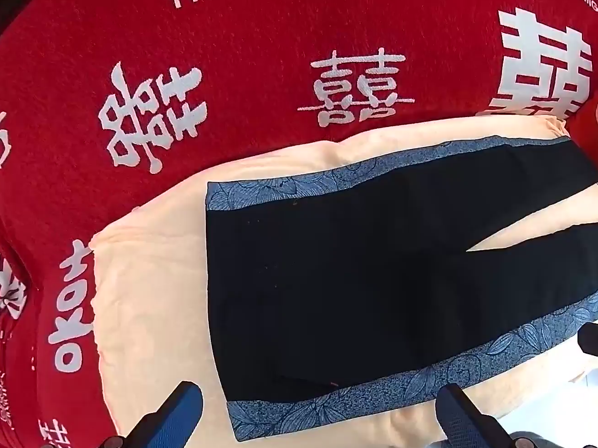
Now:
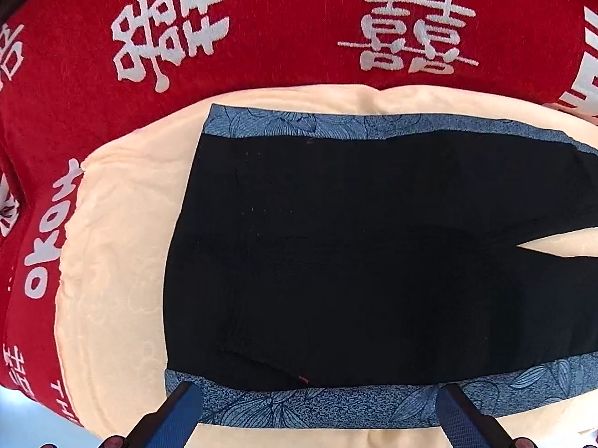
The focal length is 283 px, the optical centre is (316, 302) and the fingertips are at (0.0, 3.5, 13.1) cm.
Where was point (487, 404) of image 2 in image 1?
[473, 371]
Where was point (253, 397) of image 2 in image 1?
[301, 405]
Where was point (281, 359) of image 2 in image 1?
[315, 372]
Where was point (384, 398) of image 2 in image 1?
[395, 383]
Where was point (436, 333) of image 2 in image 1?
[420, 329]
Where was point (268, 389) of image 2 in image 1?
[311, 396]
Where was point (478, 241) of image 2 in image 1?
[439, 253]
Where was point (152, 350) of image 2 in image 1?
[208, 392]
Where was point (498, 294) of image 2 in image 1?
[461, 290]
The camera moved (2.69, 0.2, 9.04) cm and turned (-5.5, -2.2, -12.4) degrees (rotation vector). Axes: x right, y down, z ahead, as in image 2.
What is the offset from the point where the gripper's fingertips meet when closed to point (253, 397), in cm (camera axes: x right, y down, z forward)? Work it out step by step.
In image 1: (301, 405)
Lens distortion: small
Corrected for the turn = (301, 405) rotated by (5.5, 2.2, 12.4) degrees = (294, 371)
Disparity in x = 294 − 253 = 41 px
Pixels from centre = 294 − 316 = -22 px
Depth = (focal length × move right − pixels from centre × move ahead) / disparity = (283 × 2.69 − (-22) × 9.04) / 41 = (761.27 − (-198.88)) / 41 = 960.15 / 41 = 23.4 cm
Right of the camera ≈ -5.5 cm
Down from the camera ≈ 8.4 cm
From the fingertips = (right, down, depth) − fingertips = (-5.5, 8.4, 23.4) − (0.0, 3.5, 13.1) = (-5.5, 4.9, 10.3) cm
Would the fingertips close on that exact spot? no
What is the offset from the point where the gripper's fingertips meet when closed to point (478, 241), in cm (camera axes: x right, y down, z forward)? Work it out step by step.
In image 1: (439, 253)
Lens distortion: too large to triangulate
Estimated depth ≈ 26.0 cm
Right of the camera ≈ 17.2 cm
Down from the camera ≈ -6.5 cm
From the fingertips = (right, down, depth) − fingertips = (17.2, -6.5, 26.0) − (0.0, 3.5, 13.1) = (17.2, -10.0, 12.9) cm
Would the fingertips close on that exact spot? no
